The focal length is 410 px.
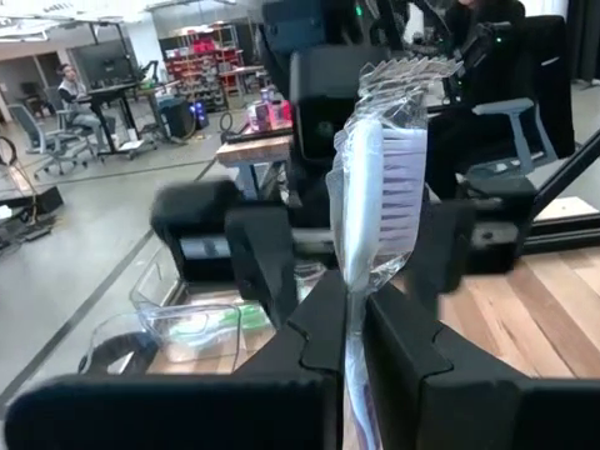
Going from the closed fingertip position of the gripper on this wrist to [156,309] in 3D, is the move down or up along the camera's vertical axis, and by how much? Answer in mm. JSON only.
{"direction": "down", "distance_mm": 81}

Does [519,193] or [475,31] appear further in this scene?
[475,31]

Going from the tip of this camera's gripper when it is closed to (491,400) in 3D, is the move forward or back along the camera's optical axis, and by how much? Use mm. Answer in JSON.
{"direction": "back", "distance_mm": 69}

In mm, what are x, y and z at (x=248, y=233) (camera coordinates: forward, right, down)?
(184, -23, 4)

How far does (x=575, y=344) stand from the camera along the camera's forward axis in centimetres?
44.0

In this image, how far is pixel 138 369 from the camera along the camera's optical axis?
20.46 inches

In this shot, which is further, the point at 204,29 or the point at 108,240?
the point at 204,29

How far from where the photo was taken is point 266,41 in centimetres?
23.3

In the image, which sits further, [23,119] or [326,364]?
[23,119]

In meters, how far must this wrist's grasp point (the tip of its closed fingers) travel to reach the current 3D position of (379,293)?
0.019

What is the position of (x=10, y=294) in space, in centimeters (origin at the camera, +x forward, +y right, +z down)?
(283.7, -199.1, 47.9)

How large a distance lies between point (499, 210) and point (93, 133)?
627.6 centimetres

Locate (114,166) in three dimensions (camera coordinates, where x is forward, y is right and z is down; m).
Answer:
(5.410, -2.438, -0.764)

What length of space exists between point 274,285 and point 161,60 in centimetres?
616.0

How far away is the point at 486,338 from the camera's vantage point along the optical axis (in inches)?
18.71

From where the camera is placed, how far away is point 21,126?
5146 mm

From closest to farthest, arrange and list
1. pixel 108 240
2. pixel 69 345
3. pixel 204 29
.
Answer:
pixel 69 345, pixel 108 240, pixel 204 29

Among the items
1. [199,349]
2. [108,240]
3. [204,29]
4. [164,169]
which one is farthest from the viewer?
[204,29]

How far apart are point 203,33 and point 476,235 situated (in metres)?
6.180

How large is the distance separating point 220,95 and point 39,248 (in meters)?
3.348

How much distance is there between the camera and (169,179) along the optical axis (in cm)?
456.1

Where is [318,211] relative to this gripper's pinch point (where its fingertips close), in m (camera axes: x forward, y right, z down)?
(0.097, -0.005, -0.027)

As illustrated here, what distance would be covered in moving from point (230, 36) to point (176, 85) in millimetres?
1017

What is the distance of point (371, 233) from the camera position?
94 millimetres

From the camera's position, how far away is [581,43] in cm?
474.5

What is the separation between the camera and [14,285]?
297.0cm

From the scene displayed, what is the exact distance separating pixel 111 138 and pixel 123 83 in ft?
2.486
